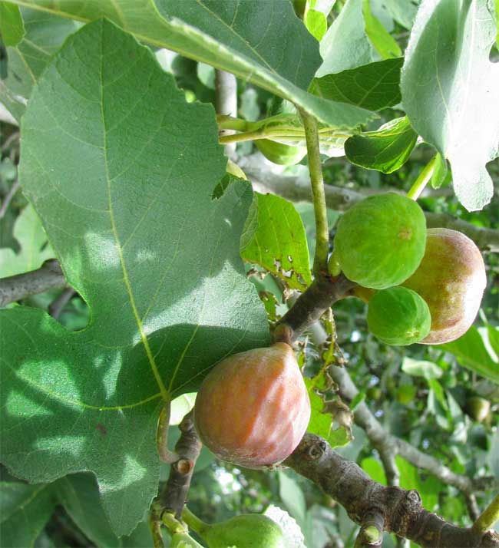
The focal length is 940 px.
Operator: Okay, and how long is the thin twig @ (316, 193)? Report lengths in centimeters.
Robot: 6.4 centimetres
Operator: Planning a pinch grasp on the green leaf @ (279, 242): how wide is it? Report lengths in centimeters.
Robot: 3.2 centimetres
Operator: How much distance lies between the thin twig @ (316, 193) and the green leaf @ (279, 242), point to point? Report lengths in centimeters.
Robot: 8.7 centimetres
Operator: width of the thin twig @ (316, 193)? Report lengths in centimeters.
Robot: 0.5 centimetres
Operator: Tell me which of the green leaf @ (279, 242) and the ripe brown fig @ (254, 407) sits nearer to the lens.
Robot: The ripe brown fig
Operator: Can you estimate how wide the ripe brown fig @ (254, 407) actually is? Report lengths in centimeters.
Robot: 4.4 centimetres
